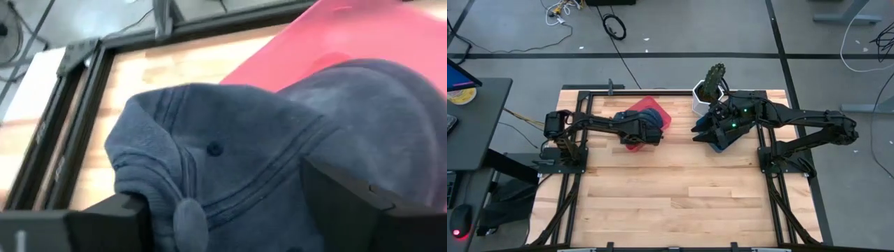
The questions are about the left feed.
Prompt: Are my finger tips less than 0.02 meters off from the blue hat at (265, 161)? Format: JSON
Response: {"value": true}

